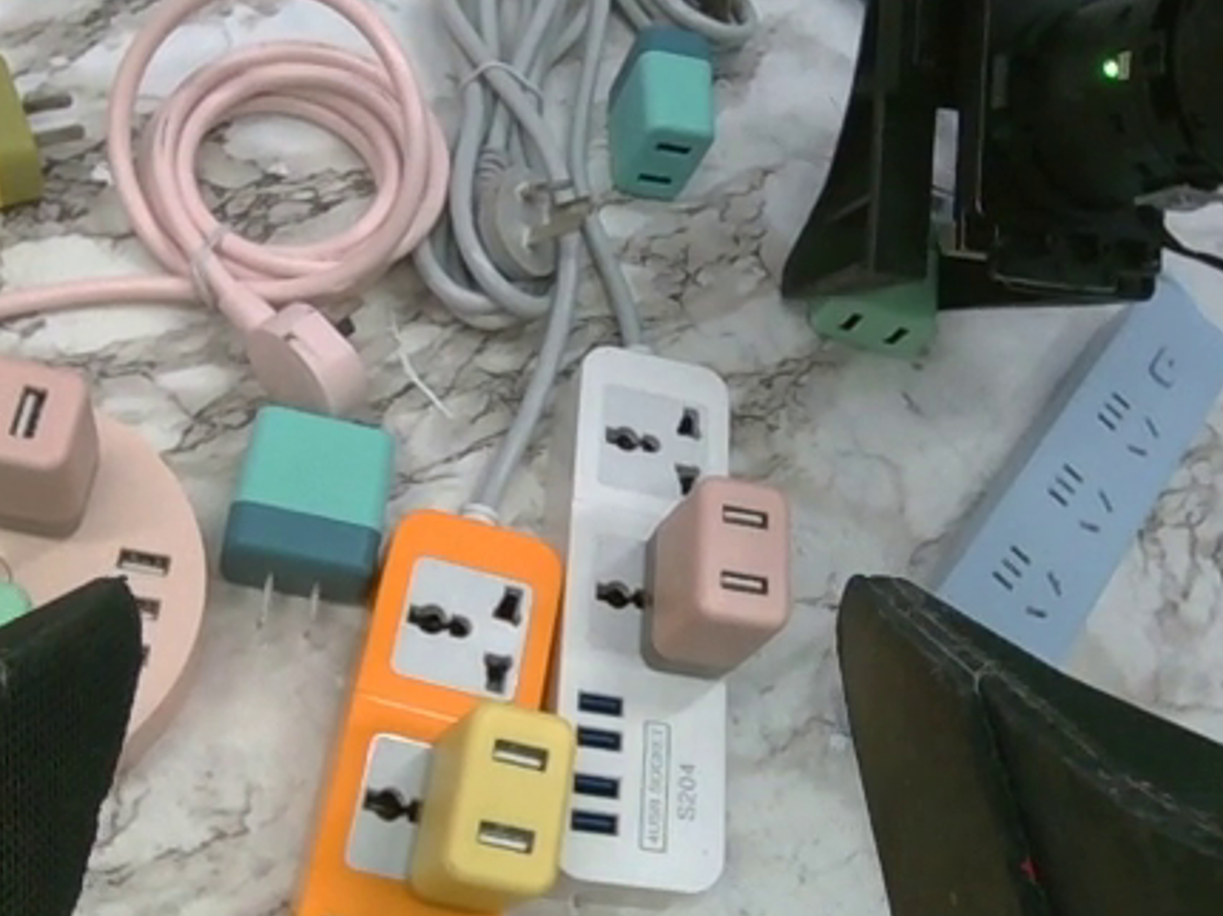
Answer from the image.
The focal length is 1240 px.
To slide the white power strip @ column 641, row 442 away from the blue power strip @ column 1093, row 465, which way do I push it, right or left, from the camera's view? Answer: left
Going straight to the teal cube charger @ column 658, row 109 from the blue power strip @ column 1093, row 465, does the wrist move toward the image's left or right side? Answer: left
